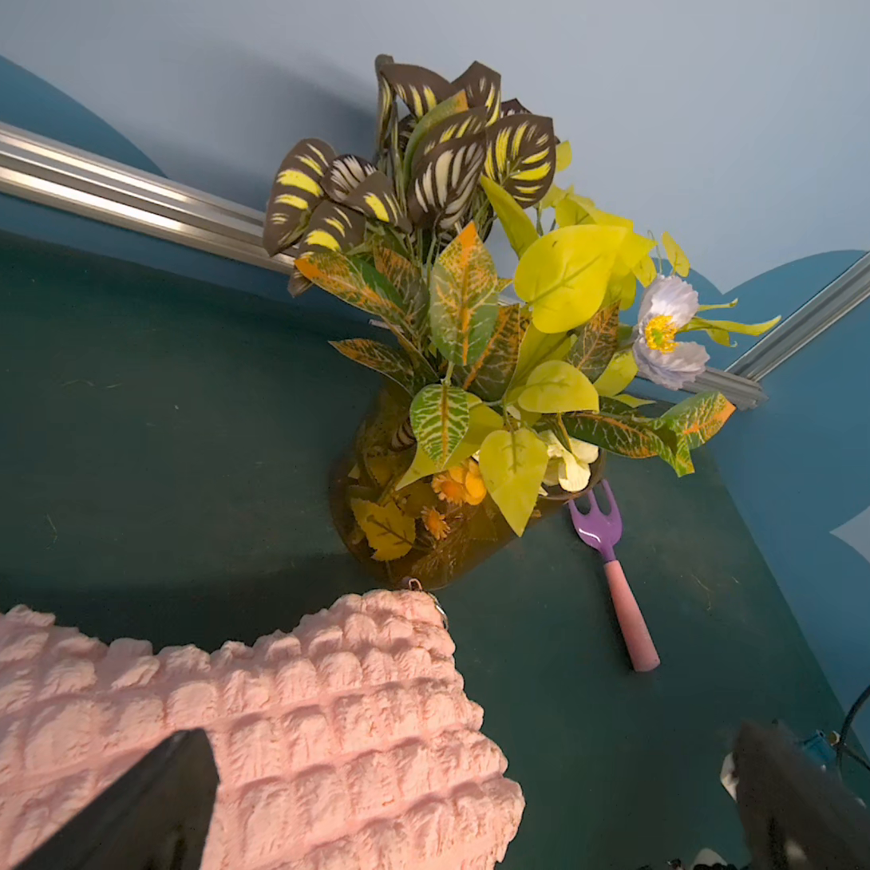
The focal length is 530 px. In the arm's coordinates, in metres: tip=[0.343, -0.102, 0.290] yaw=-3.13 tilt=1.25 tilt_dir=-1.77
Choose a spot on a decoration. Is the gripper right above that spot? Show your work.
Decoration: at (503, 409)
Spot straight below the gripper: (234, 847)
Error right in the picture ≈ 0.067 m
Error up in the picture ≈ 0.170 m
Picture right, in the arm's axes = (cos(yaw), sin(yaw)) = (cos(-3.13), sin(-3.13)) = (-1.000, -0.012)
Picture up, in the arm's axes = (-sin(yaw), cos(yaw)) = (0.012, -1.000)
Move = error right × picture right + error up × picture up = 0.067 × (-1.000, -0.012) + 0.170 × (0.012, -1.000) = (-0.065, -0.171) m
Goal = tip + move = (0.343, -0.102) + (-0.065, -0.171) = (0.278, -0.273) m
Distance to move = √((-0.065)² + (-0.171)²) = 0.183 m
Lined up (within 0.02 m)? 0.183 ≥ 0.02, so no
